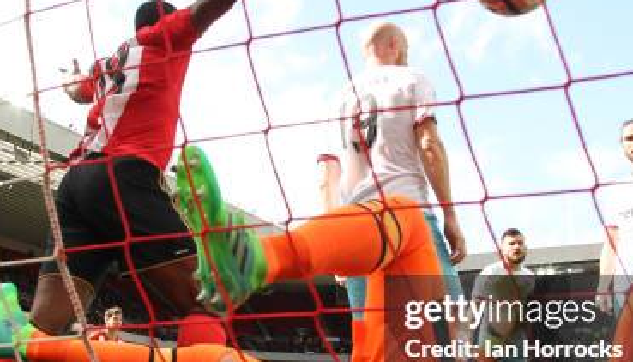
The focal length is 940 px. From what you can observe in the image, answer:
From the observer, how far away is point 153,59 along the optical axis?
3069 millimetres

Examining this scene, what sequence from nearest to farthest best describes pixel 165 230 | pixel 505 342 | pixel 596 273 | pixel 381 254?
1. pixel 381 254
2. pixel 165 230
3. pixel 505 342
4. pixel 596 273

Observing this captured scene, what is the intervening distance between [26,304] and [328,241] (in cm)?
2531

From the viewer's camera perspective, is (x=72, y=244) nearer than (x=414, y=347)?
No

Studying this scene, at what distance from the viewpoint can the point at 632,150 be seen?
4.68 meters

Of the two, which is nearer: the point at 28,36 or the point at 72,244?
the point at 28,36

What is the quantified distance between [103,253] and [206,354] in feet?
2.90

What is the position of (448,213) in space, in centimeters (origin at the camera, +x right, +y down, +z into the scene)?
(46, 11, 329)

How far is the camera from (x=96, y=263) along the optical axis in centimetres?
308

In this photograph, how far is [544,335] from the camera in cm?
884

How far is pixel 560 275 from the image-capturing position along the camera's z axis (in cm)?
2377

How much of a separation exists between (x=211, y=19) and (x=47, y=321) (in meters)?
1.09

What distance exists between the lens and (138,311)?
20.5 metres

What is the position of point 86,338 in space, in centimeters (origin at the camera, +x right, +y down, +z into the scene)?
(-55, 37, 221)

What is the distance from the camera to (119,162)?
298 cm

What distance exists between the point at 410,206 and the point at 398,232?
72mm

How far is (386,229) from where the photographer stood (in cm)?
202

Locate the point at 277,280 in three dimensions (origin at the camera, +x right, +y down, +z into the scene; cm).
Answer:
(-8, 21, 194)

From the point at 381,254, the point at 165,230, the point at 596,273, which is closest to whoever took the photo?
the point at 381,254

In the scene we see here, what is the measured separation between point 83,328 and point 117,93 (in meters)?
1.11

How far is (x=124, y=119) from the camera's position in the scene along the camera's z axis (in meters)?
3.08

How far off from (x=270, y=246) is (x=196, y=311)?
1.20 metres

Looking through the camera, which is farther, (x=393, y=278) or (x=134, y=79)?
(x=134, y=79)
